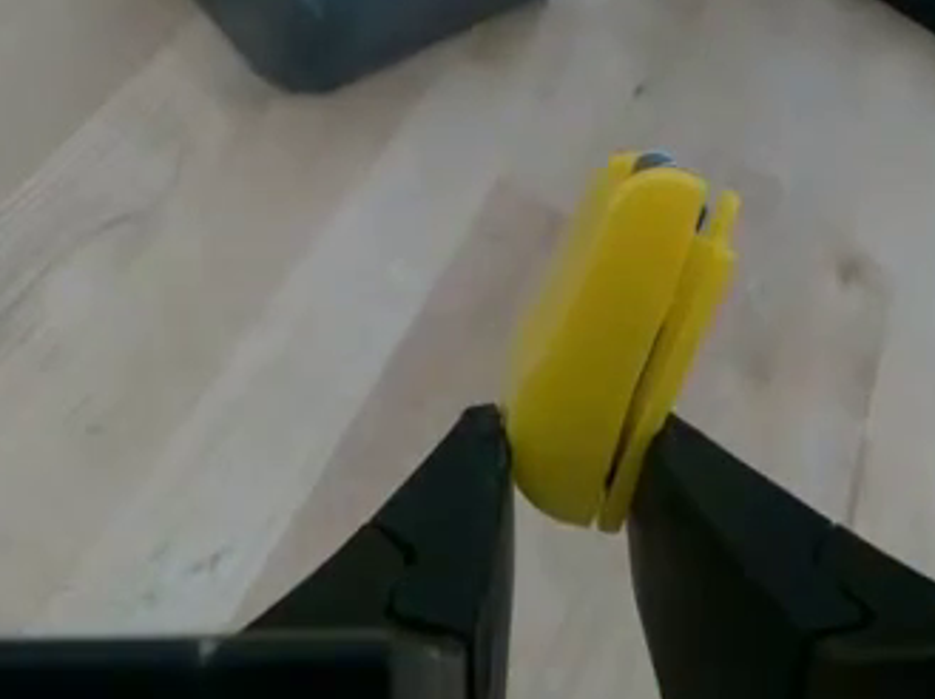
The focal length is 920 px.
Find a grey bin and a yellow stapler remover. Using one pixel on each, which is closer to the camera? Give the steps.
Grey bin: pixel (311, 9), depth ≈ 32.9 cm
Yellow stapler remover: pixel (626, 308), depth ≈ 8.9 cm
Depths: 8.9 < 32.9
Closer: yellow stapler remover
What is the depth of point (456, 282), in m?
0.36
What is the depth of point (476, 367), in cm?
34.0
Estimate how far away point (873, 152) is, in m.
0.48
